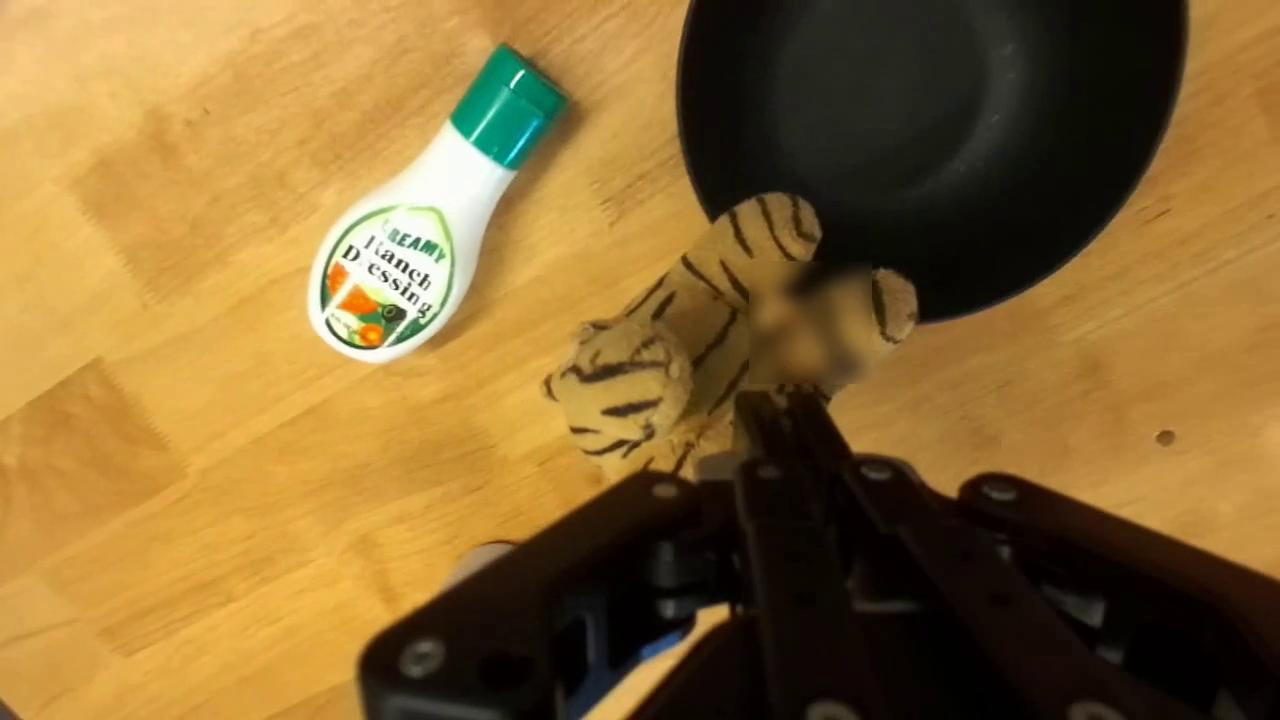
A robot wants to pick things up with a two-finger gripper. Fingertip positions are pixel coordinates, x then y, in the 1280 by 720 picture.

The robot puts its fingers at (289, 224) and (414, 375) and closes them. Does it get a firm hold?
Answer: No

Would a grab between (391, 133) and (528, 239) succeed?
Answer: Yes

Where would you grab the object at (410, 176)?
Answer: [[349, 153], [528, 252]]

